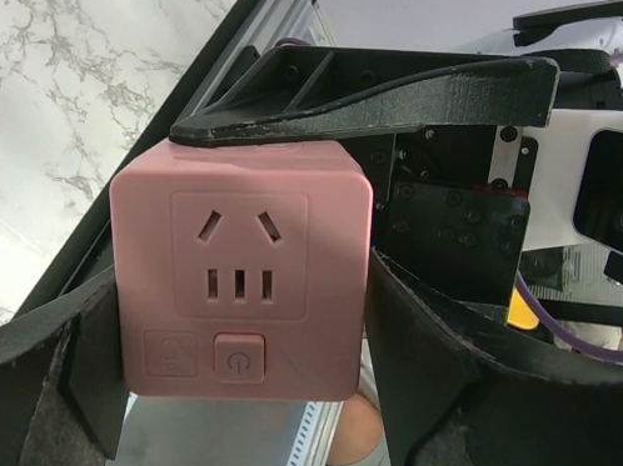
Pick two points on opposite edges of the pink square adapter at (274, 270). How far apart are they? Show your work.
Real span ≈ 5.7 cm
Edges: (116, 269), (366, 271)
Apparent span = √((366 - 116)² + (271 - 269)²) = 250 px
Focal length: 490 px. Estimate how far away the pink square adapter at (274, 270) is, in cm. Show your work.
Distance from the camera = focal length × real span / apparent span = 490 × 5.7 / 250 = 11.2 cm
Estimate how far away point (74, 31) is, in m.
0.440
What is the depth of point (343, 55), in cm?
18.5
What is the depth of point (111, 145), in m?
0.474
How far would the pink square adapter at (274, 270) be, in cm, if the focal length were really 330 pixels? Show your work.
Distance from the camera = focal length × real span / apparent span = 330 × 5.7 / 250 = 7.5 cm
